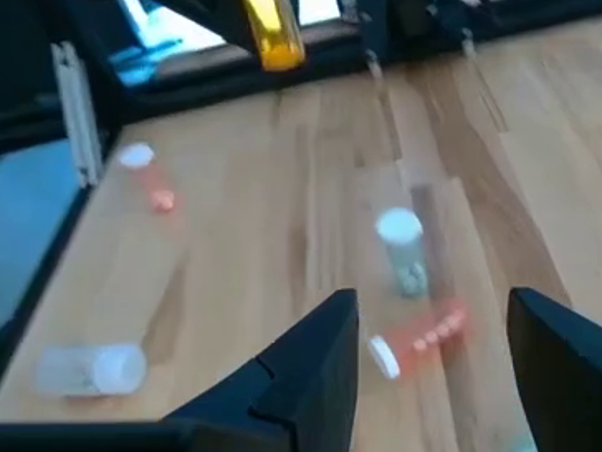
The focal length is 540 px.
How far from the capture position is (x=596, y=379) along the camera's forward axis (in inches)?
2.50

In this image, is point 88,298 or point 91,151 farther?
point 91,151

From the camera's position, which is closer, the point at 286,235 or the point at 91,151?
the point at 286,235

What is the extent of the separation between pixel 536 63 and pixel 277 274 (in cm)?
35.1

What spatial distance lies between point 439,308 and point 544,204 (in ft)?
0.40

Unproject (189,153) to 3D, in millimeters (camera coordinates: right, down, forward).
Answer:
(-115, -77, 594)

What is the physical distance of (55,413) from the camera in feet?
1.27

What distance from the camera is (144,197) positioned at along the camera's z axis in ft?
1.81

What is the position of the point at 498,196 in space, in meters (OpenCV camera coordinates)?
(0.156, -0.024, 0.405)

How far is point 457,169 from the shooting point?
44.3 centimetres

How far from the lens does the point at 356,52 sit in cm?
61.3

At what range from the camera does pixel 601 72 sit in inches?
18.92

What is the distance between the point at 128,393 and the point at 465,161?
1.023 ft

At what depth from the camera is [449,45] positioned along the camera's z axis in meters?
0.58

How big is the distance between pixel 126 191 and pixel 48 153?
6.68 inches

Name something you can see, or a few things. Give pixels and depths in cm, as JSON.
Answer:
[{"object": "orange bottle", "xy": [265, 0], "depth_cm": 27.8}]

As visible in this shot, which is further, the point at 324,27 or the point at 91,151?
the point at 324,27

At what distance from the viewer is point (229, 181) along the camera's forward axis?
533 millimetres
